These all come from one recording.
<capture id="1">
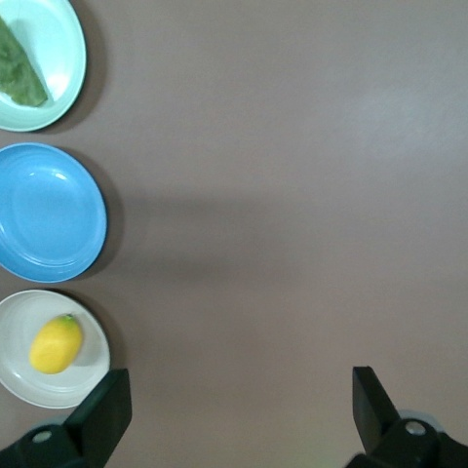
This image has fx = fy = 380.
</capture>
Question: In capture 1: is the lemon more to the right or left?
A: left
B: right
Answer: A: left

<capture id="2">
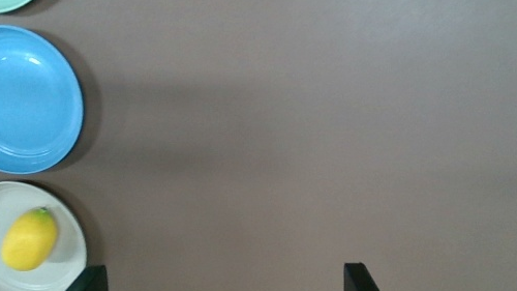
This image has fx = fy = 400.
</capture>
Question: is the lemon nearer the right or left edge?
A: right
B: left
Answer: B: left

